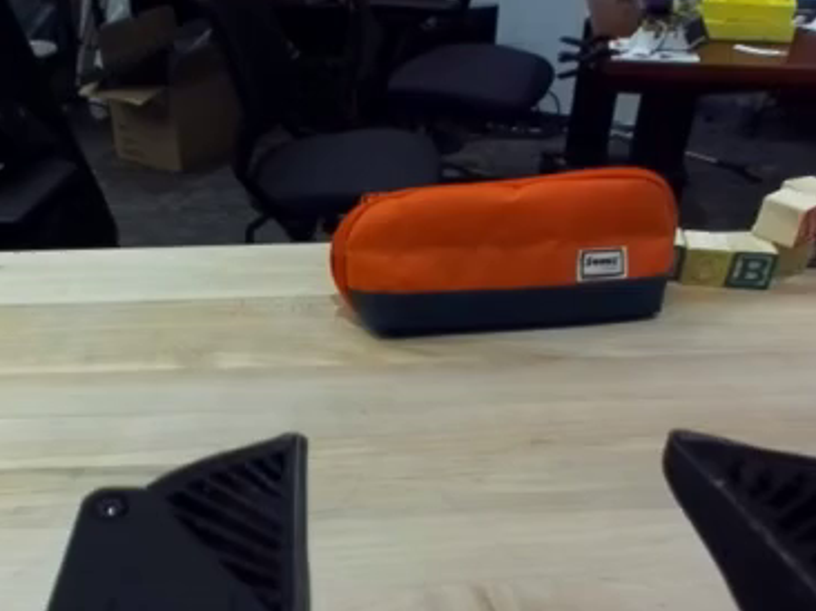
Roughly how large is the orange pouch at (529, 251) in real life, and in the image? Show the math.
Actual span ≈ 23.3 cm
Edges: (332, 269), (674, 238)
Span in pixels = √((674 − 332)² + (269 − 238)²) = 343 px
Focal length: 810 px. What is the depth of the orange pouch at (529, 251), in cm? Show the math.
Distance = focal length × actual span ÷ span in pixels = 810 × 23.3 ÷ 343 = 55.0 cm
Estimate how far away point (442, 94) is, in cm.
209.3
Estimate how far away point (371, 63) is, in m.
2.215
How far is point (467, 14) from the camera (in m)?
2.299
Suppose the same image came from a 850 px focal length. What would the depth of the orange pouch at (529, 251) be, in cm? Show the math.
Distance = focal length × actual span ÷ span in pixels = 850 × 23.3 ÷ 343 = 57.7 cm
